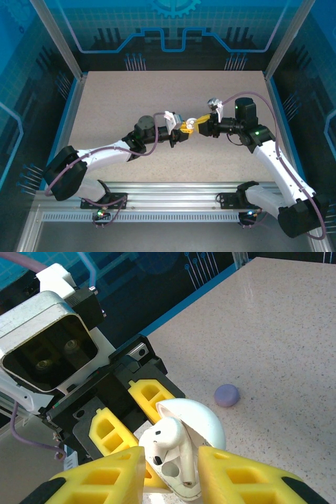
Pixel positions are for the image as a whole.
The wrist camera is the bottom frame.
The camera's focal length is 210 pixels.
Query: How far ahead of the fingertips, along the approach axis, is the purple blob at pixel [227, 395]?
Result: 28.4 centimeters.
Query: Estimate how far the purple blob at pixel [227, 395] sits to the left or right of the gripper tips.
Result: My estimate is 11.3 centimeters right.
